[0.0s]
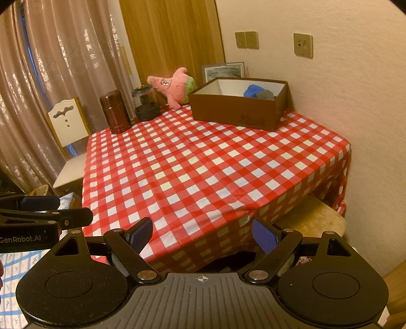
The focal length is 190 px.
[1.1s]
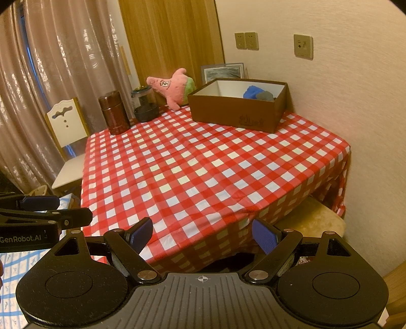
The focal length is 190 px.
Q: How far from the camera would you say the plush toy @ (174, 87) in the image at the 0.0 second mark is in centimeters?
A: about 82.5 cm
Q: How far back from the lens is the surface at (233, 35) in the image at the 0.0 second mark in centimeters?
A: about 77.7 cm
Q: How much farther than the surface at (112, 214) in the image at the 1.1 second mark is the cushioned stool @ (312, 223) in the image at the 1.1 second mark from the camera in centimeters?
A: about 8.9 cm
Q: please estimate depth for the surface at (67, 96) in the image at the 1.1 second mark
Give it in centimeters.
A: about 127.8 cm
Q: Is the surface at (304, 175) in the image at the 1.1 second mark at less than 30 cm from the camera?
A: no
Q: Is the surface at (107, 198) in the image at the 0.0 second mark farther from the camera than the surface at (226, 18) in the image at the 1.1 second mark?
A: no
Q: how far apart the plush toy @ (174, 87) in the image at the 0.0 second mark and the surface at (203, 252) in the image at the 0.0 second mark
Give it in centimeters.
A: about 74.2 cm
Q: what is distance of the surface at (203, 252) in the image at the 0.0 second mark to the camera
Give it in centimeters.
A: about 40.2 cm
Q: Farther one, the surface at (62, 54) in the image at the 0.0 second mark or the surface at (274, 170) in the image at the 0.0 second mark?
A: the surface at (62, 54) in the image at the 0.0 second mark
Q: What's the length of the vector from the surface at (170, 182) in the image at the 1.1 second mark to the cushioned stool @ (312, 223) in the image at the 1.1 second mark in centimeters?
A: about 46.9 cm
